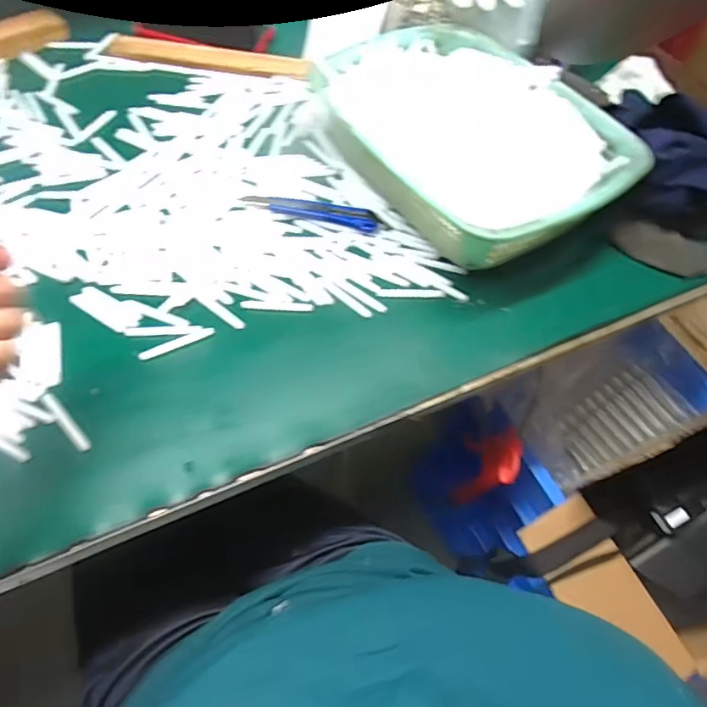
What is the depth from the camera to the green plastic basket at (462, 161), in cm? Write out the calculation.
Edges: (363, 41), (567, 232)
Real size across the line of sight ≈ 27.9 cm
Apparent size = √((567 − 363)² + (232 − 41)²) = 279 px
Focal length ≈ 510 px
Depth = focal length × real size / apparent size = 510 × 27.9 / 279 = 51.0 cm
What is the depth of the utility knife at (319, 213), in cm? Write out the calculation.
Edges: (244, 197), (380, 226)
Real size across the line of sight ≈ 13.7 cm
Apparent size = √((380 − 244)² + (226 − 197)²) = 139 px
Depth = focal length × real size / apparent size = 510 × 13.7 / 139 = 50.3 cm
